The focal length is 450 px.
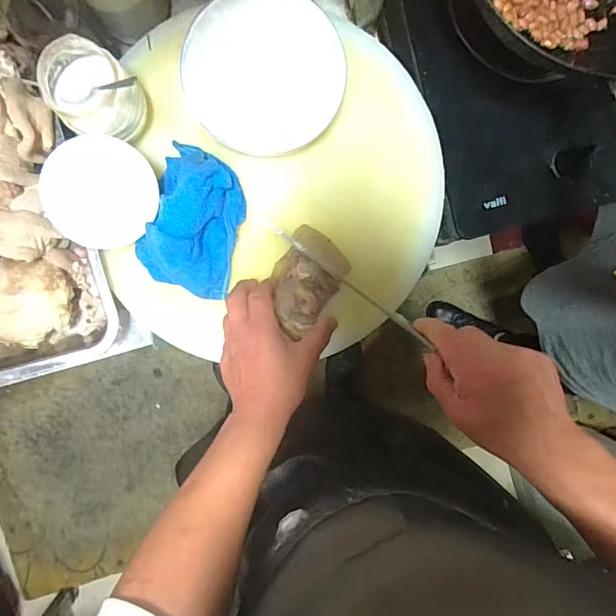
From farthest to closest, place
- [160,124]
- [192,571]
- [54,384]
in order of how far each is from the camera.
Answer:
[54,384] → [160,124] → [192,571]

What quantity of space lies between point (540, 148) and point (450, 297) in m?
0.767

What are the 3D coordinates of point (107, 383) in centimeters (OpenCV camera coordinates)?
(-59.4, 22.3, 132.1)

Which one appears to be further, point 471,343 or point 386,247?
point 386,247

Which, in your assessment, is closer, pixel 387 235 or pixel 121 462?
pixel 387 235

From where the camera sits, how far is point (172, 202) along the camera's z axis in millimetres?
455

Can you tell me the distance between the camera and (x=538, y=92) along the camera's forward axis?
59.1 cm

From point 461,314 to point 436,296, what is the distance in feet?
0.295

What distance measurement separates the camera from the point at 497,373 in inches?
13.76

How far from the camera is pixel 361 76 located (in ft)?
1.648

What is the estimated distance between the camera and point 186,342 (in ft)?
1.837

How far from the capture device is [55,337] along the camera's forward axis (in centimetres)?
54.6

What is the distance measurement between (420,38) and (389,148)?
0.593ft

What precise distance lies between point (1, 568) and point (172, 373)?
77.3 centimetres

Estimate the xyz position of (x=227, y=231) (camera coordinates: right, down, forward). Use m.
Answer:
(-0.090, -0.086, 0.501)

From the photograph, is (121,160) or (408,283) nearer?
(121,160)

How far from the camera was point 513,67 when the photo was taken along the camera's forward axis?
573 mm

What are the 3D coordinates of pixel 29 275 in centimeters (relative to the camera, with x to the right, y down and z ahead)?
(-30.6, -3.6, 49.2)

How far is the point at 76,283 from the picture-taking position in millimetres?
534

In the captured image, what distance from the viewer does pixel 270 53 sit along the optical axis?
0.495 meters

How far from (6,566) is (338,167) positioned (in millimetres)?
1549

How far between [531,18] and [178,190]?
45.7 cm

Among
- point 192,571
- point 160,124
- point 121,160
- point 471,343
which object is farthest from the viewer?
point 160,124
